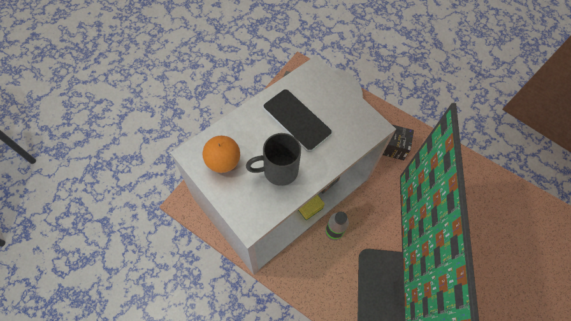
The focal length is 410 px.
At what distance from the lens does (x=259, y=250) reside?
1.07m

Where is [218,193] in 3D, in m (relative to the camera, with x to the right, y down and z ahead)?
(-0.139, 0.068, 0.845)

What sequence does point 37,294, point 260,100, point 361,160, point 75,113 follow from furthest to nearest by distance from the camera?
point 75,113 > point 37,294 > point 361,160 > point 260,100

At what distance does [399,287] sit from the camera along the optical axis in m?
0.99

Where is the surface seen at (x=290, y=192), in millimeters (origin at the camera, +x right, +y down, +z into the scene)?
(10, 66, 851)

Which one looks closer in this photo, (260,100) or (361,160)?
(260,100)

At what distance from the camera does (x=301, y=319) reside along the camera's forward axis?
5.239 ft

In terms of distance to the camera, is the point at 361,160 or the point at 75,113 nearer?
the point at 361,160

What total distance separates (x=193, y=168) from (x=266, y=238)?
0.32 metres

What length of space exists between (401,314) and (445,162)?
465 mm

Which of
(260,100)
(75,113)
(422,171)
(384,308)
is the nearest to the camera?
(422,171)

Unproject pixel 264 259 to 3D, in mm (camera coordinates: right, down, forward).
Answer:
(-56, 258, 1061)

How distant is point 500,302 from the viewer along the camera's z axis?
1.05 m

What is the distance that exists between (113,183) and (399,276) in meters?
1.32

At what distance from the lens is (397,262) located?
1.07m

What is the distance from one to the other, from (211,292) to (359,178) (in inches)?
32.98

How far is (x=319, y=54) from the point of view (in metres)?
2.17

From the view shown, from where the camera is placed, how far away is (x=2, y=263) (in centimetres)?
165.7

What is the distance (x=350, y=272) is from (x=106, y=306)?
1059 mm

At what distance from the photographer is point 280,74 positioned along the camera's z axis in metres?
1.34

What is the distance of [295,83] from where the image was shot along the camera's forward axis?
0.97 m

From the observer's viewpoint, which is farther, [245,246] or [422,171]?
[422,171]

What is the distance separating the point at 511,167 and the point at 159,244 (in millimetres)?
1629
